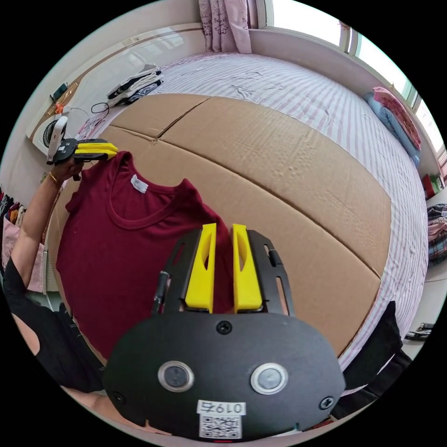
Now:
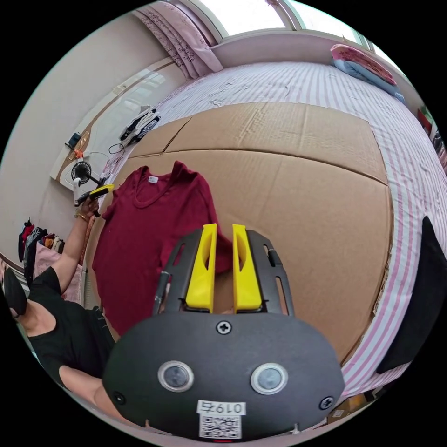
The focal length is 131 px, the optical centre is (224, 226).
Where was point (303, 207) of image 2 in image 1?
[321, 298]
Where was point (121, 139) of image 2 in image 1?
[109, 97]
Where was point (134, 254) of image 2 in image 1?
[115, 292]
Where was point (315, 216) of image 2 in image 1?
[326, 307]
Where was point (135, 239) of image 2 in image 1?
[113, 272]
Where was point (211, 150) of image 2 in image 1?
[237, 176]
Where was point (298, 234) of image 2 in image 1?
[308, 321]
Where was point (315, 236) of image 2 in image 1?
[319, 323]
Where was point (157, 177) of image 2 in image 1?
[146, 184]
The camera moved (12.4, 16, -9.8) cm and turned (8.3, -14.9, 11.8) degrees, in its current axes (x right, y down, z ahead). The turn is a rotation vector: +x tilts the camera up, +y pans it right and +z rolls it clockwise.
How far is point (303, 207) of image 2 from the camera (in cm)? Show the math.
In image 1: (321, 298)
Lens distortion: too large to triangulate
Depth by eye ~ 22.0 cm
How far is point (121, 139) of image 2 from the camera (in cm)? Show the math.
In image 1: (109, 97)
Lens distortion: too large to triangulate
Depth by eye ~ 93.9 cm
